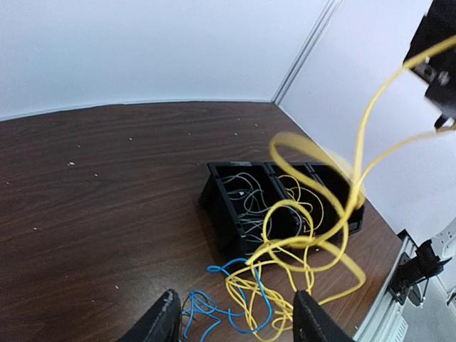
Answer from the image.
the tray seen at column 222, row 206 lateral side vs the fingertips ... left
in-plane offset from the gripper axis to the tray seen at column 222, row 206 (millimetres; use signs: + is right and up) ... (-21, -108)
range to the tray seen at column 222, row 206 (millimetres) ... 373
